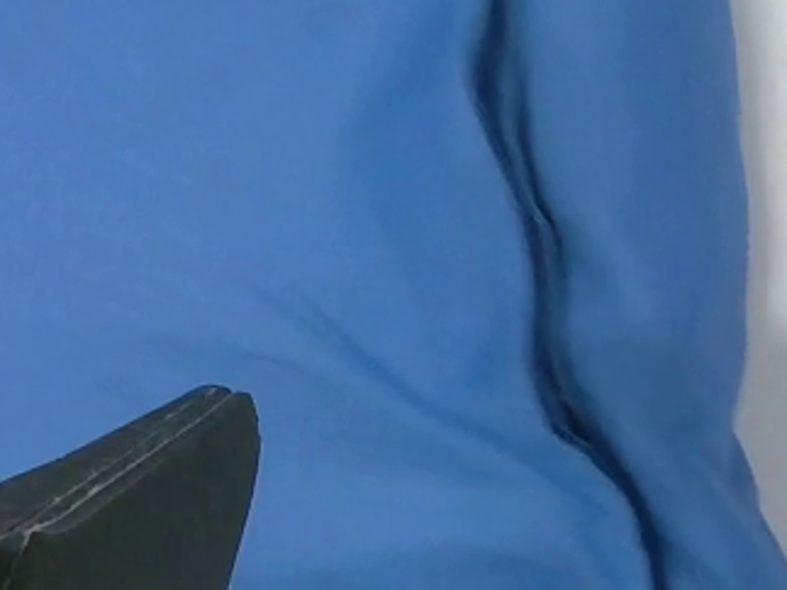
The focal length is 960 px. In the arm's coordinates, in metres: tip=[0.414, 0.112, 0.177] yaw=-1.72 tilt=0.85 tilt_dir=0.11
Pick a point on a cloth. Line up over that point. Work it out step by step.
Cloth: pixel (242, 181)
Spot straight below the gripper: (623, 327)
Offset right in the picture ~ -0.125 m
Offset up in the picture ~ 0.038 m
Picture right, in the arm's axes = (cos(yaw), sin(yaw)) = (cos(-1.72), sin(-1.72)) = (-0.149, -0.989)
Picture up, in the arm's axes = (-sin(yaw), cos(yaw)) = (0.989, -0.149)
Move = offset right * picture right + offset up * picture up = -0.125 * (-0.149, -0.989) + 0.038 * (0.989, -0.149) = (0.056, 0.118) m
Goal = tip + move = (0.414, 0.112) + (0.056, 0.118) = (0.470, 0.230) m
Distance to move = sqrt(0.056**2 + 0.118**2) = 0.131 m
Lined up before the move (within 0.02 m)? 0.131 >= 0.02, so no
